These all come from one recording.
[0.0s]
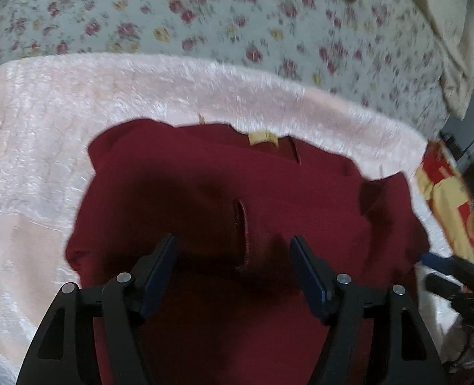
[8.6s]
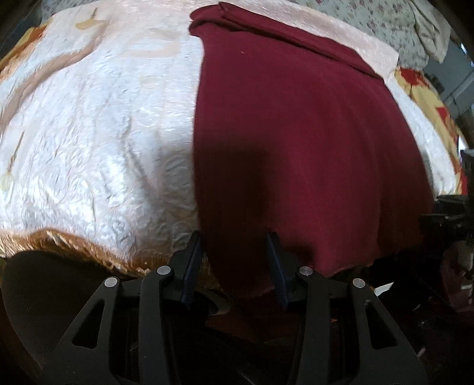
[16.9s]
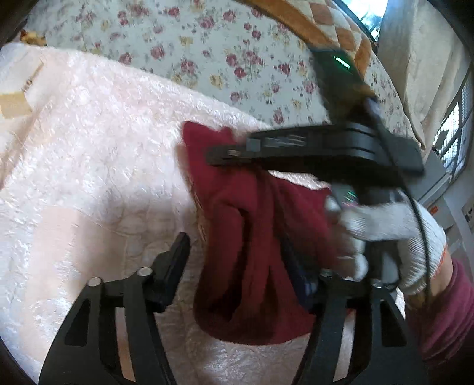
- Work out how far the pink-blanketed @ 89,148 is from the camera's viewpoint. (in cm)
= 15.9
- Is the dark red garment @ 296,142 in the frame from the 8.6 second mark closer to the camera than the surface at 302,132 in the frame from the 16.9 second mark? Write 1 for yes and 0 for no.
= 0
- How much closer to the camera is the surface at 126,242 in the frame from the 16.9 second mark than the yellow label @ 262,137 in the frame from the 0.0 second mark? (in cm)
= 13.9
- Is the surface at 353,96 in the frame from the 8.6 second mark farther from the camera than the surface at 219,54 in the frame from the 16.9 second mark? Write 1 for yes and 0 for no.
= 0
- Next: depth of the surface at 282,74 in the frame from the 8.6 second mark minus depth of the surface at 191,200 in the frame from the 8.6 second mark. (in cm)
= 4.3
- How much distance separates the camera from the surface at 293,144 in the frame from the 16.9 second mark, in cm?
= 9.6
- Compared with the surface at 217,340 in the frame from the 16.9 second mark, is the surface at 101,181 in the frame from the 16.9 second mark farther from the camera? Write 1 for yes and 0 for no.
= 1
